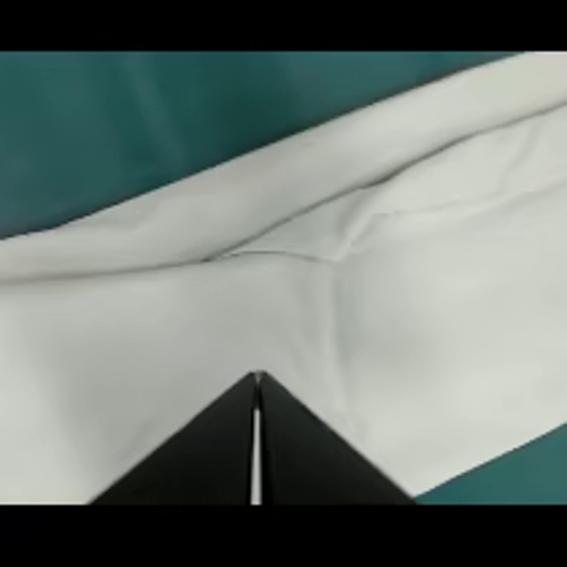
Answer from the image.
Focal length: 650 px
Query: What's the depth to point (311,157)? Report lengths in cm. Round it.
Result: 29
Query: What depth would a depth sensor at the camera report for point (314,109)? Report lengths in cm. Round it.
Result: 29
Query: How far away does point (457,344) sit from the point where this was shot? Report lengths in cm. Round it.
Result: 31
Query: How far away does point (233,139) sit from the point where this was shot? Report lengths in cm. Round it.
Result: 29
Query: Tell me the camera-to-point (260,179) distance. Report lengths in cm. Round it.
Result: 29
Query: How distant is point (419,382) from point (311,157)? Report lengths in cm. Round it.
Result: 11
